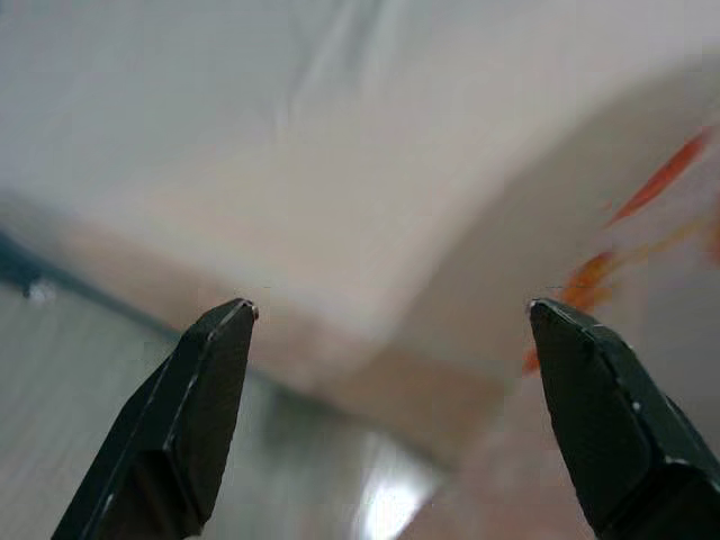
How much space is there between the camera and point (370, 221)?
36.9 centimetres

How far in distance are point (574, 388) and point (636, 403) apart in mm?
16

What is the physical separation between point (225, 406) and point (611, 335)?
0.248 feet

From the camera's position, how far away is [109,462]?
0.065 m

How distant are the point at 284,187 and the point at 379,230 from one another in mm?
93

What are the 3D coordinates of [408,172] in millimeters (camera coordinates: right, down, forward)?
(38, -82, 390)

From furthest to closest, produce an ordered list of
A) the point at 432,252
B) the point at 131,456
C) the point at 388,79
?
1. the point at 388,79
2. the point at 432,252
3. the point at 131,456

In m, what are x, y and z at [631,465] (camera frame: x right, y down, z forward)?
(0.041, 0.030, 0.070)

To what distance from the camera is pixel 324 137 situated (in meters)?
0.416

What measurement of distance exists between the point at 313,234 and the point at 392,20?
289 millimetres

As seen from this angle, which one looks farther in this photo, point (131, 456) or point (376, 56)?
point (376, 56)

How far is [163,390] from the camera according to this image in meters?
0.074

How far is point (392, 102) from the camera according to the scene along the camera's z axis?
43.3 centimetres

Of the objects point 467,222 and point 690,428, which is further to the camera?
point 467,222

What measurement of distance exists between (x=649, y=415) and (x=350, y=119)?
0.394 m

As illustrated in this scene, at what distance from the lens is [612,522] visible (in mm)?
73

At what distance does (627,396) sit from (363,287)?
11.04 inches

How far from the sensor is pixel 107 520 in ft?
0.199

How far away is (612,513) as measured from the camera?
2.86 inches

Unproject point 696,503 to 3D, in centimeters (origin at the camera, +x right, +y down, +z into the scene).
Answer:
(4.7, 3.3, 6.5)

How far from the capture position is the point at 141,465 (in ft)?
0.214

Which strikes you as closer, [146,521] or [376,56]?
[146,521]

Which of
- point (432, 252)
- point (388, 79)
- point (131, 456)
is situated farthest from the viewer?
point (388, 79)
